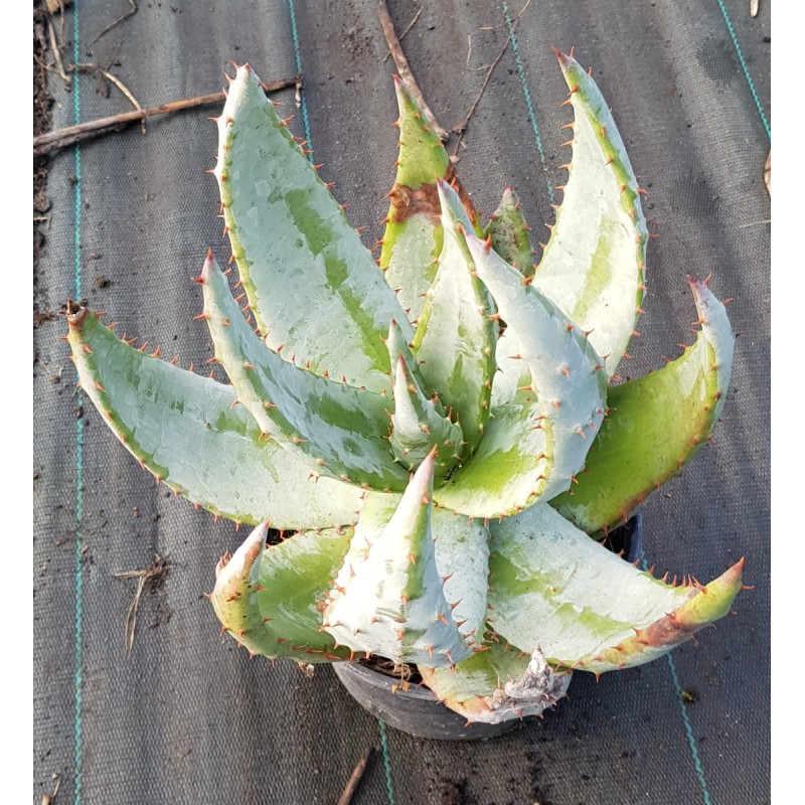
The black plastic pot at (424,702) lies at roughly 56 centimeters from the camera.
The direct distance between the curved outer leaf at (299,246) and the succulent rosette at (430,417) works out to 9 centimeters.
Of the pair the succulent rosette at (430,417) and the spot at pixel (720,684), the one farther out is the spot at pixel (720,684).
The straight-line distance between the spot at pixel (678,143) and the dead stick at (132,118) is 38 centimeters.
